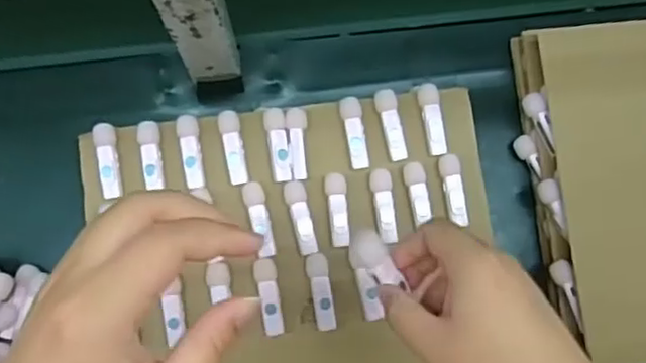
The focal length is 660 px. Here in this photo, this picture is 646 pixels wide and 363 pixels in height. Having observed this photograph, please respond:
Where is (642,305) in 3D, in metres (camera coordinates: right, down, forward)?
(0.316, 0.122, 0.656)

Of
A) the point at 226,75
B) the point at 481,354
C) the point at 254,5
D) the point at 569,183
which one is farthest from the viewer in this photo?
the point at 569,183

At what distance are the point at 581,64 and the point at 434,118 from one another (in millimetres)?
221

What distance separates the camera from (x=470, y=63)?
0.64 m

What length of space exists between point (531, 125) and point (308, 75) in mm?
211

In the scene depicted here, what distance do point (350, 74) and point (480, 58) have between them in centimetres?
13.1

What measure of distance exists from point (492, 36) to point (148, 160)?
351 mm

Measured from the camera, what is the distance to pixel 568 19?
660 millimetres

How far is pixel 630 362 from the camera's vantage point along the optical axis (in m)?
0.66

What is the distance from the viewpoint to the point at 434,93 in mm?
589

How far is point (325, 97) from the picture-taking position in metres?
0.61

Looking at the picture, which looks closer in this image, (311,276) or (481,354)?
(481,354)

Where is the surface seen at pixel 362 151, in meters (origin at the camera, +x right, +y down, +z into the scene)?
(0.035, -0.026, 0.582)

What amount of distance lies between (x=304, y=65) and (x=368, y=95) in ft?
0.22

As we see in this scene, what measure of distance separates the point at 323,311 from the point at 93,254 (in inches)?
13.34

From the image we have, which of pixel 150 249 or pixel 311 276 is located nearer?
pixel 150 249

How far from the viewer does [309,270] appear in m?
0.57

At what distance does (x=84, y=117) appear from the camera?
2.006 feet

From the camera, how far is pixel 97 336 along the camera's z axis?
225mm

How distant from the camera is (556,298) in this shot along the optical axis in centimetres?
59.5

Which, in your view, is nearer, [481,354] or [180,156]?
[481,354]

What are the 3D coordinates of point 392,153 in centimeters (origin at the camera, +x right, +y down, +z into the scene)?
(6.1, -2.4, 58.6)

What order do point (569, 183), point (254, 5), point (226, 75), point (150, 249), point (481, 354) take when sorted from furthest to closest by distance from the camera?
1. point (569, 183)
2. point (254, 5)
3. point (226, 75)
4. point (481, 354)
5. point (150, 249)
